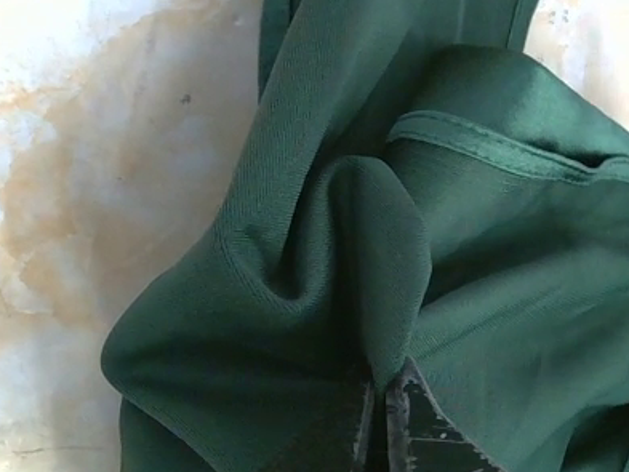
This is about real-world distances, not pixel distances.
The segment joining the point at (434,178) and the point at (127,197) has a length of 7.5 cm.
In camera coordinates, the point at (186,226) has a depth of 18.2 cm.
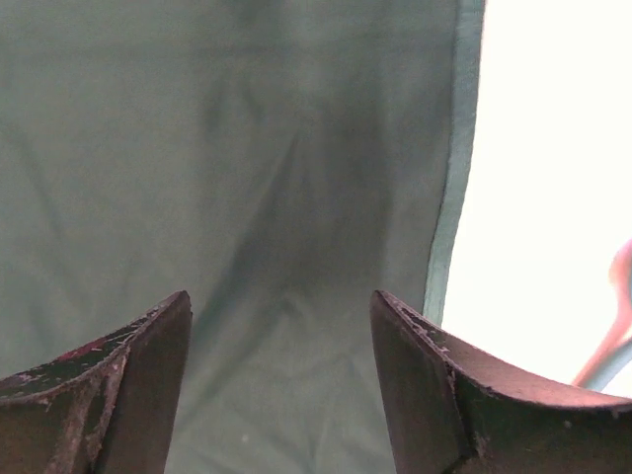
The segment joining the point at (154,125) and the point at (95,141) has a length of 2.4 cm.
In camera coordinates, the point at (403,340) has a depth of 11.2 cm.
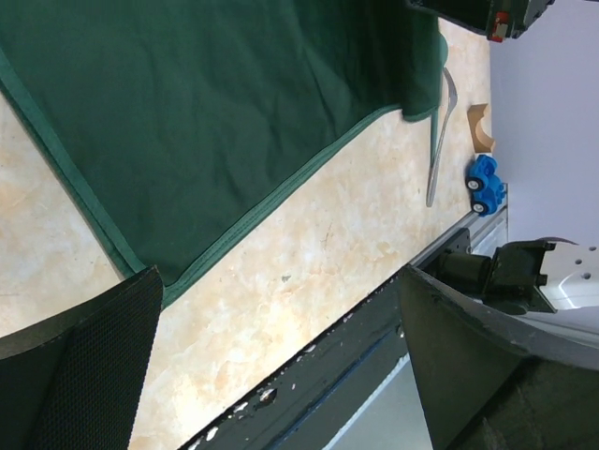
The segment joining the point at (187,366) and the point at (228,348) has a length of 3.9 cm.
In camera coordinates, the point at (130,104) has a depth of 24.8 cm.
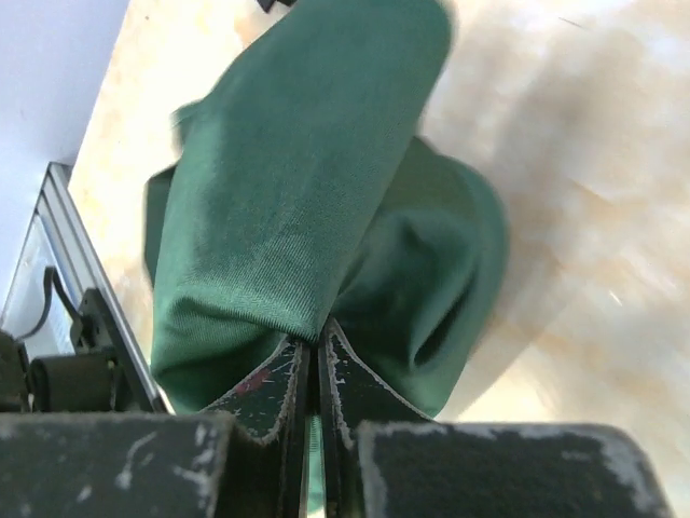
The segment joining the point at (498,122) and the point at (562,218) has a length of 5.1 cm.
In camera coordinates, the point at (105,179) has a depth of 46.4 cm.
